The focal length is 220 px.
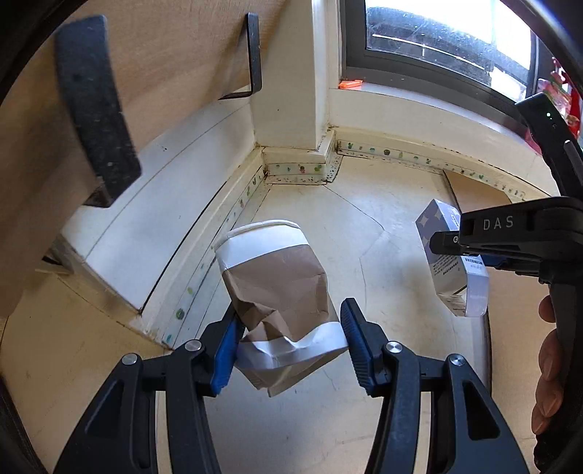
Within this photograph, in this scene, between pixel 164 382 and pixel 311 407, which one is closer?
pixel 164 382

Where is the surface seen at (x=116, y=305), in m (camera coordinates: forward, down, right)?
(0.139, 0.048, -0.143)

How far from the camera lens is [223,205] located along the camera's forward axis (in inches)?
8.96

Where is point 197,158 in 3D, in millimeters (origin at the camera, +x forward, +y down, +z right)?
(185, -83, -86)

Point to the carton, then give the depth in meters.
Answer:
(446, 263), 0.142 meters

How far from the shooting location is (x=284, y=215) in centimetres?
26.1

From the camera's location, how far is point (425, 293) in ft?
0.60

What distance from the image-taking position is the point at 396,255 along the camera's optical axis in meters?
0.21

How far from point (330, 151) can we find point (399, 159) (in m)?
0.13

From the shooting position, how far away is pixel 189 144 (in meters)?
0.17

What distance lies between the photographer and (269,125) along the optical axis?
0.885 ft

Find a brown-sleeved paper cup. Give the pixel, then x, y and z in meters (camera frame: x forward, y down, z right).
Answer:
(281, 292), at (0.100, 0.020, -0.004)

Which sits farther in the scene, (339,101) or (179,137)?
(339,101)

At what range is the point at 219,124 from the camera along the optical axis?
0.665ft

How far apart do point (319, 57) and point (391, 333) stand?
0.31 metres

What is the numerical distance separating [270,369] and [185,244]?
148 mm

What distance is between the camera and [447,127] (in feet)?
0.89

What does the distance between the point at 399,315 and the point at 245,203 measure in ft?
0.70
